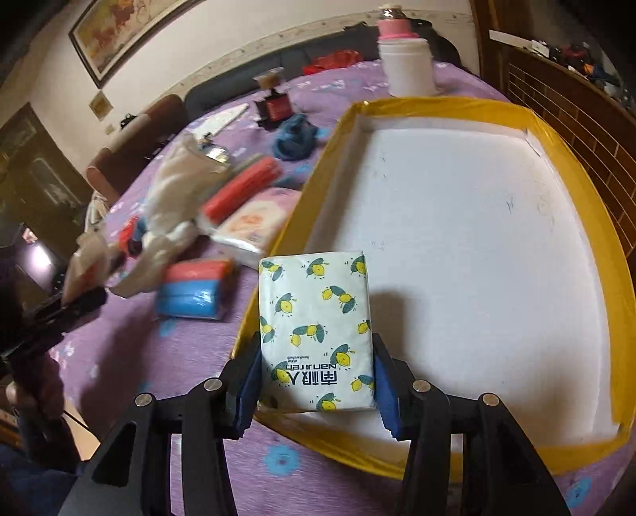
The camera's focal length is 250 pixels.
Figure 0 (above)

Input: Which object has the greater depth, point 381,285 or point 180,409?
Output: Point 381,285.
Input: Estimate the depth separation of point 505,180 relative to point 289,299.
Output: 56mm.
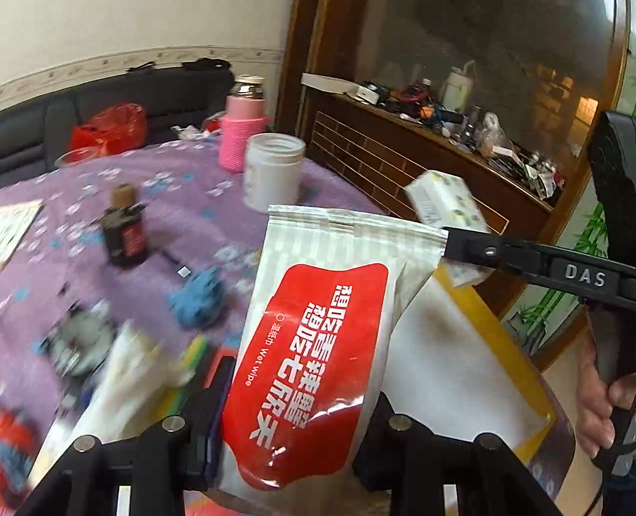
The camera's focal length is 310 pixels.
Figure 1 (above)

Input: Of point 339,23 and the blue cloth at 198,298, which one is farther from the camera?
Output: Point 339,23.
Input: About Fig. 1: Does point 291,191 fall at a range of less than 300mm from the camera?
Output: No.
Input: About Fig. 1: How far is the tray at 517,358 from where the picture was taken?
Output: 277mm.
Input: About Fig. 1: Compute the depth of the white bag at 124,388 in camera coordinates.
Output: 135mm.
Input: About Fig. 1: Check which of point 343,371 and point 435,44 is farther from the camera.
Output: Point 435,44.
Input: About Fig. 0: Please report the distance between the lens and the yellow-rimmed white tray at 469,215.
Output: 155mm.
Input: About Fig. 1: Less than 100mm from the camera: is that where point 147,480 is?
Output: Yes.
